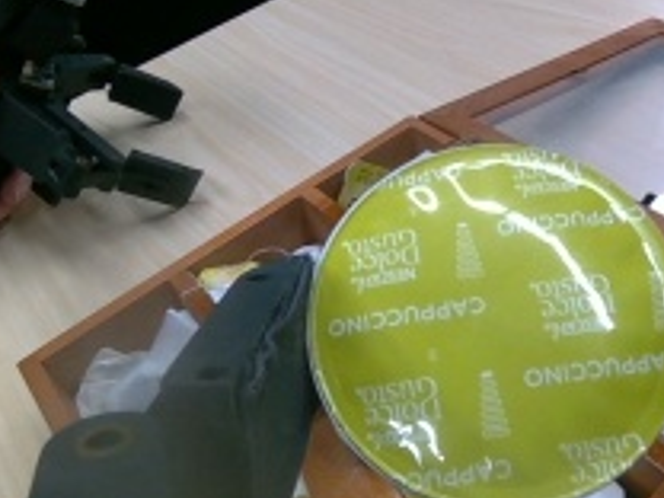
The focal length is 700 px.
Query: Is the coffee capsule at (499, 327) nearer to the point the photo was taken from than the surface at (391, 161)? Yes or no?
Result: yes
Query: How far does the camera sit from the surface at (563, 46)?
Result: The depth is 43.3 cm.
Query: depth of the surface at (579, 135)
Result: Around 34.7 cm.
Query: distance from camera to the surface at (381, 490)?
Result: I'd estimate 24.8 cm.
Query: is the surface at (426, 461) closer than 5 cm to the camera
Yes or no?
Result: no
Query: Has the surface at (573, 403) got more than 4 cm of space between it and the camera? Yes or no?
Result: yes
